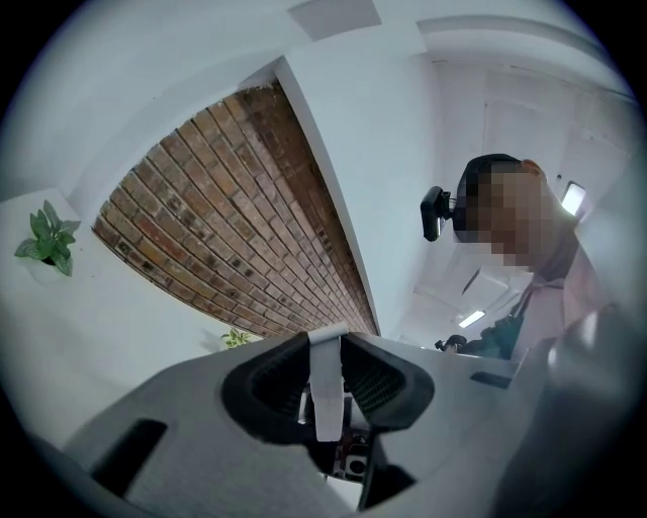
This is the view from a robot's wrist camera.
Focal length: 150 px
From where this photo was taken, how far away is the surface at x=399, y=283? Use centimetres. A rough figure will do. 197 centimetres
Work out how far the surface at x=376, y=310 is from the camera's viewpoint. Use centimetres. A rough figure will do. 175 centimetres
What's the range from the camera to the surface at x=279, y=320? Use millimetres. 893 millimetres
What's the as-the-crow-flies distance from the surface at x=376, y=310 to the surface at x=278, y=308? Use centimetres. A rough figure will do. 132 centimetres
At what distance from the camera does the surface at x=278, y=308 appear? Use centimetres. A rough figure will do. 85 centimetres
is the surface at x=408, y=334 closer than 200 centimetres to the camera no
